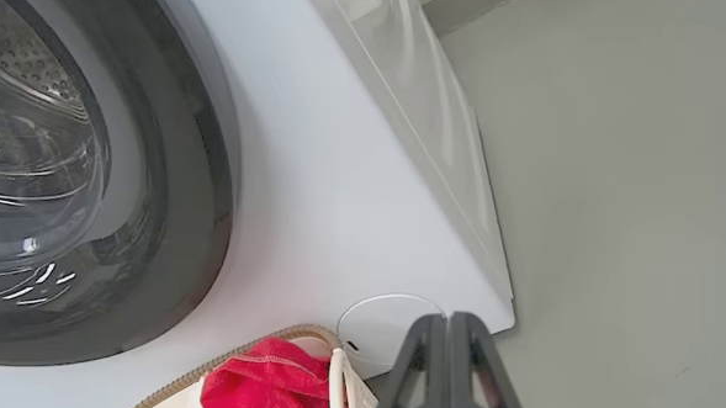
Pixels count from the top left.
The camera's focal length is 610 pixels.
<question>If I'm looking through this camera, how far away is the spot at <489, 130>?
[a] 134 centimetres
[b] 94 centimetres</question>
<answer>[b] 94 centimetres</answer>
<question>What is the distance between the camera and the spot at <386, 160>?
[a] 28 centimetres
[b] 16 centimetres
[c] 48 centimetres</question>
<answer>[c] 48 centimetres</answer>
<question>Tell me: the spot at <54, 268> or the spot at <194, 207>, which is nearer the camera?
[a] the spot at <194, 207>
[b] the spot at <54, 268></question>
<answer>[a] the spot at <194, 207></answer>
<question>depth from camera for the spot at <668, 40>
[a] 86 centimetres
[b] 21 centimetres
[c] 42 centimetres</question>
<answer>[a] 86 centimetres</answer>
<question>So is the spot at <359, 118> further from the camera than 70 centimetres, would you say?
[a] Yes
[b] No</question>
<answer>[b] No</answer>
